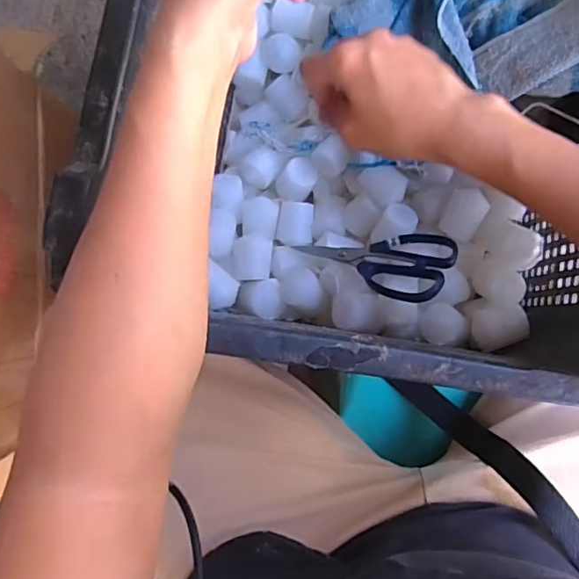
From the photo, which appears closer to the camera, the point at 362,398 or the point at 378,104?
the point at 378,104

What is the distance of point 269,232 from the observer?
1.863ft

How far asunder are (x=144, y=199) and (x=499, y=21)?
328mm

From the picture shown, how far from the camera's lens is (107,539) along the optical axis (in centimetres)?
25.2

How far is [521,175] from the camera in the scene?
0.28 metres

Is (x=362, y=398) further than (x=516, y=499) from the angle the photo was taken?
Yes

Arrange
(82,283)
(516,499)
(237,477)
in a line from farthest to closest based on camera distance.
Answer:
(237,477) > (516,499) > (82,283)

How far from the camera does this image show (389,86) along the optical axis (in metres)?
0.32

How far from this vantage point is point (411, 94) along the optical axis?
311 millimetres

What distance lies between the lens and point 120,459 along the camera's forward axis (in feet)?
0.88

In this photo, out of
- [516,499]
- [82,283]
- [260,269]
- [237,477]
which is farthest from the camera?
[260,269]

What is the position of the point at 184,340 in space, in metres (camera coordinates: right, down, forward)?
(-0.050, 0.025, 0.286)

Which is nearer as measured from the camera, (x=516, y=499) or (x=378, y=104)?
(x=378, y=104)

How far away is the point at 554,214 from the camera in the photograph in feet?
0.91

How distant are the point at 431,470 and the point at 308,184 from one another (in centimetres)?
30.3

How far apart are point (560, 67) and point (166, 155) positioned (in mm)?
294

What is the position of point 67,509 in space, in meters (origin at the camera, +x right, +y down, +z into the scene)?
(-0.091, 0.091, 0.253)

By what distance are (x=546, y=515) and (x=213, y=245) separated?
0.37m

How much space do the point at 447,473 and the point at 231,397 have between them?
0.19 metres

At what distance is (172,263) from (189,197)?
0.03 m

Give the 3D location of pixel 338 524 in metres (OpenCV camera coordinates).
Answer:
(0.038, 0.168, 0.402)

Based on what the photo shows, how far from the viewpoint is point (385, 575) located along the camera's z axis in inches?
11.17

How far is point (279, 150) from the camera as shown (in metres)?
0.56
